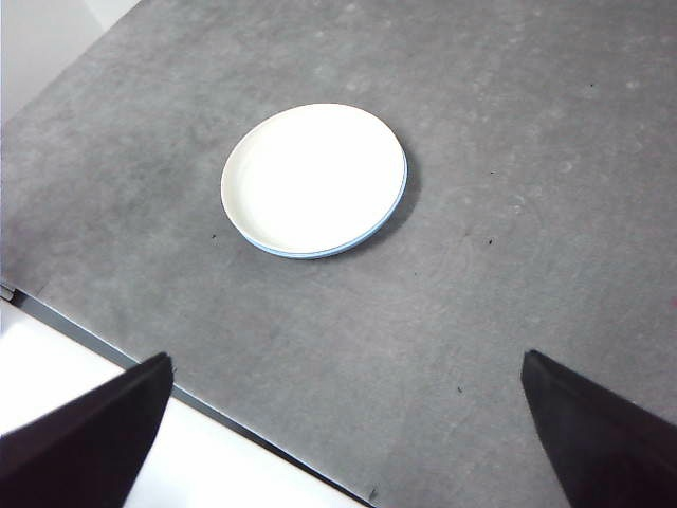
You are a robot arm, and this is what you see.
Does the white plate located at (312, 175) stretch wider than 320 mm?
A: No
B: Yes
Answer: A
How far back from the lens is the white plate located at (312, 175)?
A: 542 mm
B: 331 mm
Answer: A
